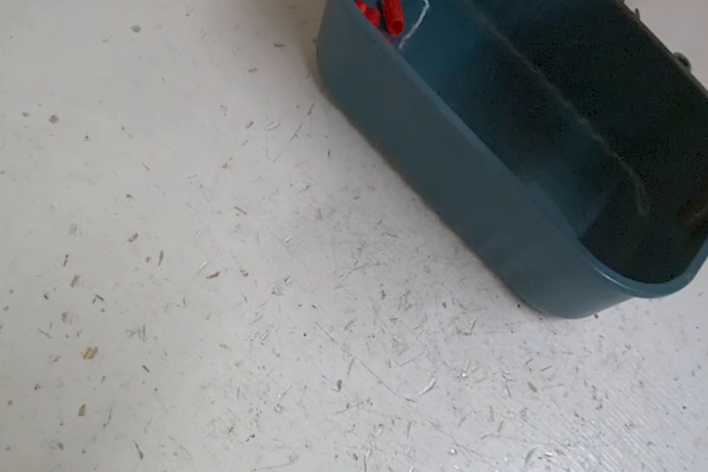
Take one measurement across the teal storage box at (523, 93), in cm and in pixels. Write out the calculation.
Physical size ≈ 17.0 cm
Edge pixels: (420, 195), (619, 0)
Size in the image = √((619 − 420)² + (195 − 0)²) = 279 px
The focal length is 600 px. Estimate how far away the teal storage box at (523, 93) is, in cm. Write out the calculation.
Depth = focal length × physical size / size in the image = 600 × 17.0 / 279 = 36.6 cm
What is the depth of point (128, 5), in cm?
32.5
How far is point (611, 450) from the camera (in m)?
0.326
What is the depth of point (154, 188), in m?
0.293
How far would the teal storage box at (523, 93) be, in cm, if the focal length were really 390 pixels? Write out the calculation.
Depth = focal length × physical size / size in the image = 390 × 17.0 / 279 = 23.8 cm
